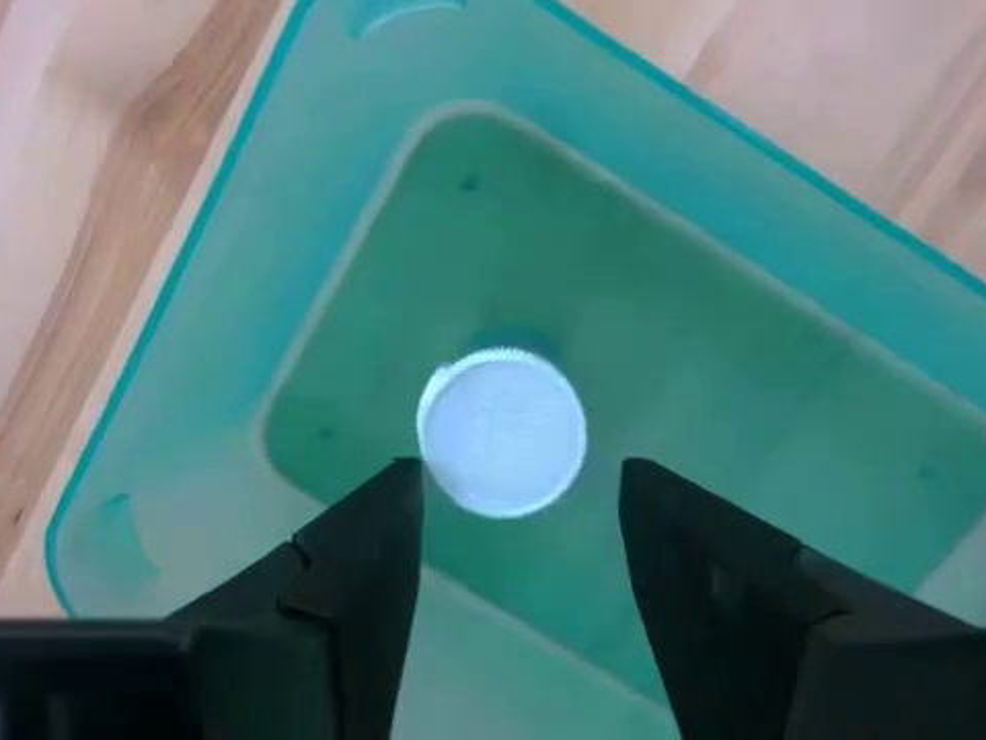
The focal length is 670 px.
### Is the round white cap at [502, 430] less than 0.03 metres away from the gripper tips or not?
yep

